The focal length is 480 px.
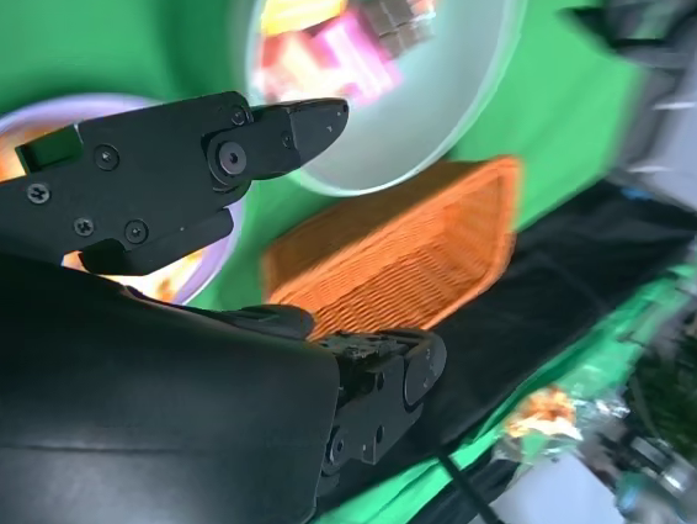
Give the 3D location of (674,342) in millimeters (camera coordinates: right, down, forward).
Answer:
(2969, 730, 4358)

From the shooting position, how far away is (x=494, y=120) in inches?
21.43

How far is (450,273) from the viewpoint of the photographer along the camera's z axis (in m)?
0.581

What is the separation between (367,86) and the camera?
0.362 metres

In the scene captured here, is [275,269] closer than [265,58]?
No

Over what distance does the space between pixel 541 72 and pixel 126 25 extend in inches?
17.52

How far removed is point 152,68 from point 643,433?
1.265 m

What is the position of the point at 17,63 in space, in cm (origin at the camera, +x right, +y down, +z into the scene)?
(-18.3, -11.0, 25.9)

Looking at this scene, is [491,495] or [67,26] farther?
[491,495]

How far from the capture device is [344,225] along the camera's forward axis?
0.433 m

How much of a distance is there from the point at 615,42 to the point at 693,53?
0.170ft

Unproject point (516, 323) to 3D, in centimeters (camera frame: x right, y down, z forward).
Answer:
(36.5, 13.4, 104.5)

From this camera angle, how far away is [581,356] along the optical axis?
3.475ft

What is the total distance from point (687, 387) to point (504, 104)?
15.399 ft

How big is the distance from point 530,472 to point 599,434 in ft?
2.908

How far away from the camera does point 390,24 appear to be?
13.07 inches

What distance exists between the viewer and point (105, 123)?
0.089 meters

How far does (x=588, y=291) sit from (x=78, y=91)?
105.5 cm

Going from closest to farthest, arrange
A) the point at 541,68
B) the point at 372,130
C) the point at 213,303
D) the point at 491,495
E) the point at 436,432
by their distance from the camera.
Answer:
the point at 372,130
the point at 213,303
the point at 541,68
the point at 436,432
the point at 491,495

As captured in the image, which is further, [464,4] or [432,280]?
[432,280]

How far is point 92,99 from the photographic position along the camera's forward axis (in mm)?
278

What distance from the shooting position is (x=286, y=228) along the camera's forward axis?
454 millimetres

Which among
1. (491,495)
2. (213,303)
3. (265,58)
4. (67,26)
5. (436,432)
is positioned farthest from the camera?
(491,495)
